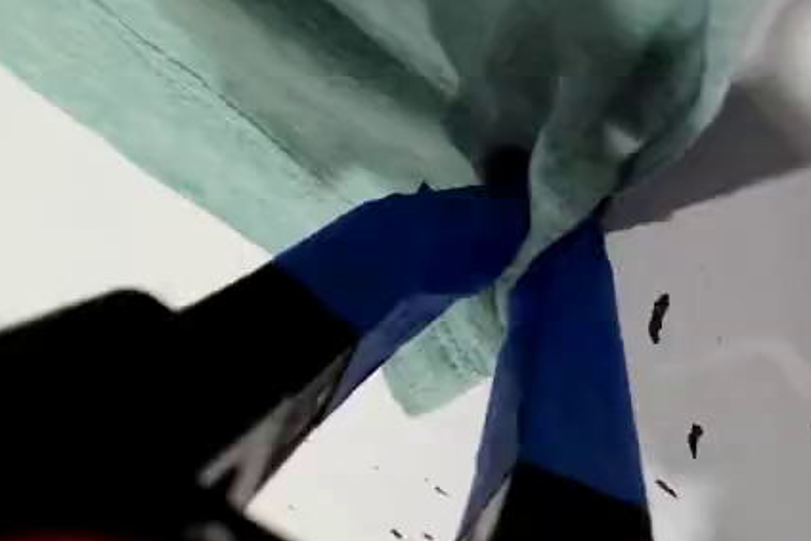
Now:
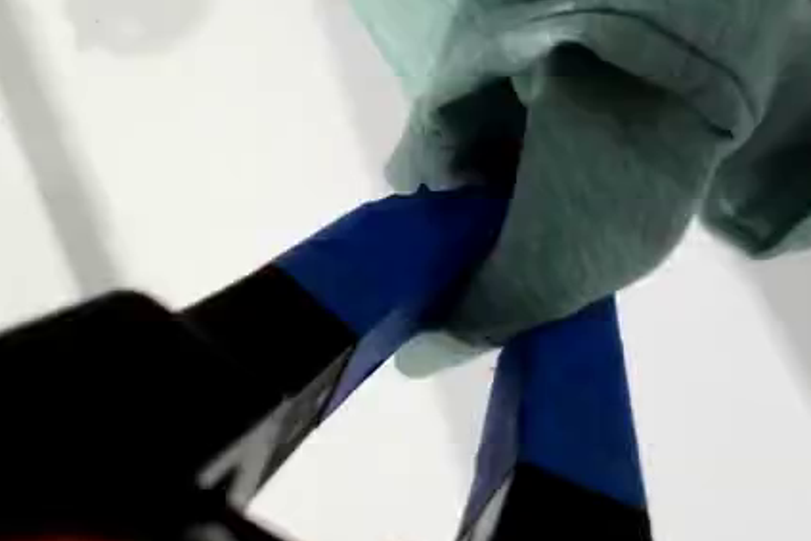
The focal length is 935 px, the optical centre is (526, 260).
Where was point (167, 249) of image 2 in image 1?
out of view
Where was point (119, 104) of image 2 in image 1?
out of view
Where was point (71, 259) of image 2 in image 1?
out of view
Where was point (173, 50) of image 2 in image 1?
out of view
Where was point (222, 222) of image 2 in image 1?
out of view
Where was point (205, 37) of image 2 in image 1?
out of view
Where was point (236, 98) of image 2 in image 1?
out of view
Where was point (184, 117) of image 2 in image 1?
out of view
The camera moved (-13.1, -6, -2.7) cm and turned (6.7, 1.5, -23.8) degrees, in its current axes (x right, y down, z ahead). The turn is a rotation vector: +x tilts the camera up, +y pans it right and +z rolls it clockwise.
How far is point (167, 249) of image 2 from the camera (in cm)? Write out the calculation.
In image 1: out of view, so can't triangulate
Depth ≈ 28.9 cm
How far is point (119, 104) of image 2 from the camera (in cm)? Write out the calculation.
In image 1: out of view, so can't triangulate
Depth ≈ 26.8 cm
